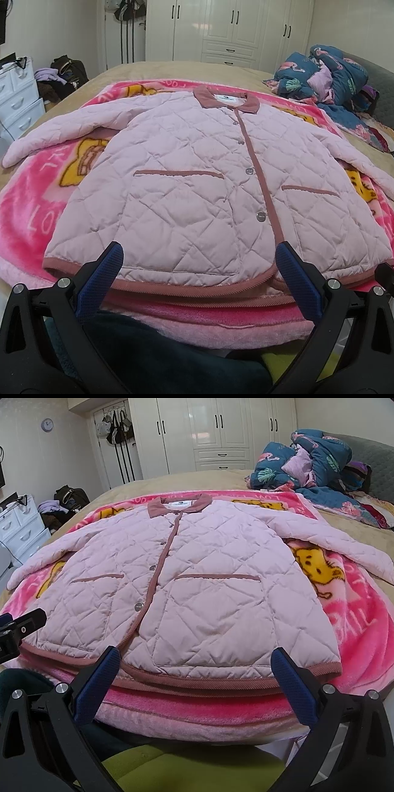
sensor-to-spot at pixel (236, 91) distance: 74 cm.
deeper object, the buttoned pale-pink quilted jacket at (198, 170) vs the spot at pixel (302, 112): The spot at pixel (302, 112).
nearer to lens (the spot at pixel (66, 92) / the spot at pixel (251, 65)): The spot at pixel (66, 92).
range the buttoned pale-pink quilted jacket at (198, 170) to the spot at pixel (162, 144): 11 cm.
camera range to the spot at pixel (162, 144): 36 cm.
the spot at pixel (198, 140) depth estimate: 38 cm.
